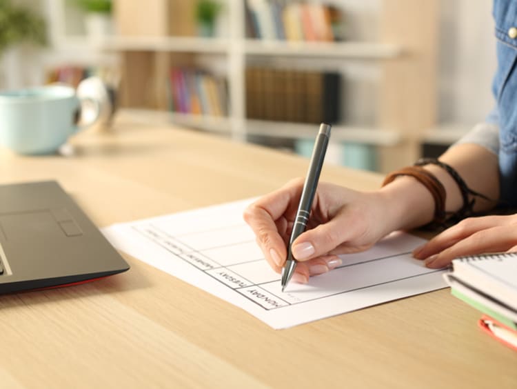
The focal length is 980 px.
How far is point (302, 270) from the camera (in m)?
0.76
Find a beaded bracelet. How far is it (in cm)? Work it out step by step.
Position in the image: (460, 185)
Edge pixels: (431, 158), (473, 212)
Span in the image = √((473 − 431)² + (212 − 158)²) = 68 px
Real span ≈ 6.5 cm
Distance from the camera = focal length × real span ÷ span in the image = 980 × 6.5 ÷ 68 = 93.7 cm
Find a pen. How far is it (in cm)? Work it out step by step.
Position in the image: (307, 197)
Edge pixels: (282, 291), (327, 124)
Span in the image = √((327 − 282)² + (291 − 124)²) = 173 px
Real span ≈ 13.8 cm
Distance from the camera = focal length × real span ÷ span in the image = 980 × 13.8 ÷ 173 = 78.2 cm
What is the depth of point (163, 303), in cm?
73.3
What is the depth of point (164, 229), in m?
0.90
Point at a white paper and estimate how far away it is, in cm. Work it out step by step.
Position in the image: (251, 277)
Edge pixels: (108, 238), (444, 285)
Span in the image = √((444 − 108)² + (285 − 238)²) = 339 px
Real span ≈ 27.6 cm
Distance from the camera = focal length × real span ÷ span in the image = 980 × 27.6 ÷ 339 = 79.8 cm
